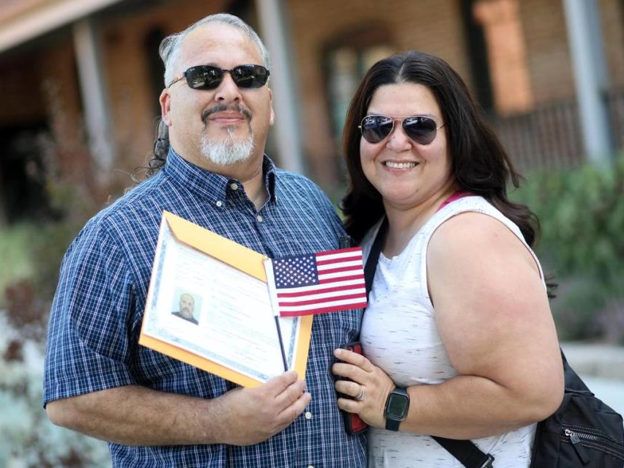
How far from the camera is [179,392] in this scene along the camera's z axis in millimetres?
2555

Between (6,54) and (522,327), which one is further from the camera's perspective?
(6,54)

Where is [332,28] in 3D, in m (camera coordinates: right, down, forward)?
(0.35, -3.48, 14.46)

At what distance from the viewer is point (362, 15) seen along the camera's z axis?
45.9ft

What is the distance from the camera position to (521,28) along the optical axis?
39.9 ft

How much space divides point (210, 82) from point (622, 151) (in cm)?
644

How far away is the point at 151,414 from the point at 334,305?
2.12ft

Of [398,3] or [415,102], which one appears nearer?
[415,102]

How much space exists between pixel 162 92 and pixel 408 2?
11.0 meters

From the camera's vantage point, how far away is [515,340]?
98.2 inches

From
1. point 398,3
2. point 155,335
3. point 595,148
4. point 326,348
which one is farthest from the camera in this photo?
point 398,3

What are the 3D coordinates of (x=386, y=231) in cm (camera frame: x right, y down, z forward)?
(28, -1, 316)

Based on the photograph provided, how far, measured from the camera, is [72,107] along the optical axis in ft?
62.8

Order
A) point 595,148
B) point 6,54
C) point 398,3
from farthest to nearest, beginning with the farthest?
point 6,54, point 398,3, point 595,148

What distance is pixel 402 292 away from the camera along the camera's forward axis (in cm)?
272

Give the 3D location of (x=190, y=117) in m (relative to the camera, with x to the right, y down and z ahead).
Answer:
(-0.41, -0.39, 2.88)

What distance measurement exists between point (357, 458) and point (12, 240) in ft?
39.4

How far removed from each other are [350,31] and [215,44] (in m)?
11.7

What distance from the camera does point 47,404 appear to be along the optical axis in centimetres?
250

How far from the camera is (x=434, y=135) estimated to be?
9.24 ft

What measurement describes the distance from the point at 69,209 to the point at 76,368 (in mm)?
4475

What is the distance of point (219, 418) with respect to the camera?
2444 millimetres

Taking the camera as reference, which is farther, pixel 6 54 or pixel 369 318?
pixel 6 54
